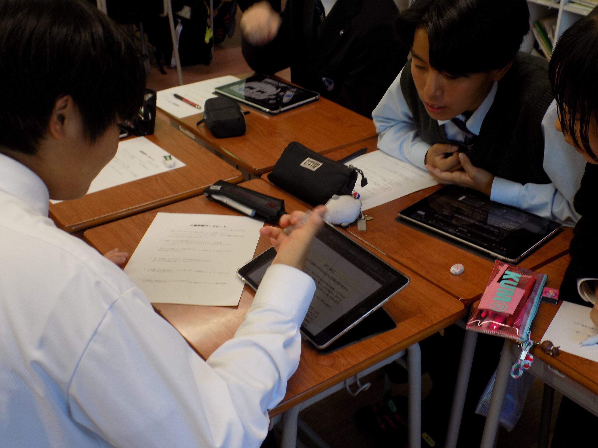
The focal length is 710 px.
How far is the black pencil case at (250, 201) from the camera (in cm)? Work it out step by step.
Opposite edges: (206, 188), (284, 214)
Actual size ≈ 16.3 cm
Apparent size = √((284 - 206)² + (214 - 188)²) = 82 px
Distance from the camera = focal length · actual size / apparent size = 710 · 16.3 / 82 = 141.1 cm
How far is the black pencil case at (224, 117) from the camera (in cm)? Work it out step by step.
Opposite edges: (223, 95), (223, 138)
Actual size ≈ 10.6 cm
Apparent size = 138 - 95 = 43 px
Distance from the camera = focal length · actual size / apparent size = 710 · 10.6 / 43 = 175.0 cm
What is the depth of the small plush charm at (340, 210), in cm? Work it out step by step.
Opposite edges: (324, 205), (361, 205)
Actual size ≈ 7.1 cm
Apparent size = 361 - 324 = 37 px
Distance from the camera = focal length · actual size / apparent size = 710 · 7.1 / 37 = 136.2 cm
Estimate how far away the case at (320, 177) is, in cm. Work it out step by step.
Opposite edges: (277, 160), (350, 194)
Actual size ≈ 17.0 cm
Apparent size = √((350 - 277)² + (194 - 160)²) = 81 px
Distance from the camera = focal length · actual size / apparent size = 710 · 17.0 / 81 = 149.0 cm
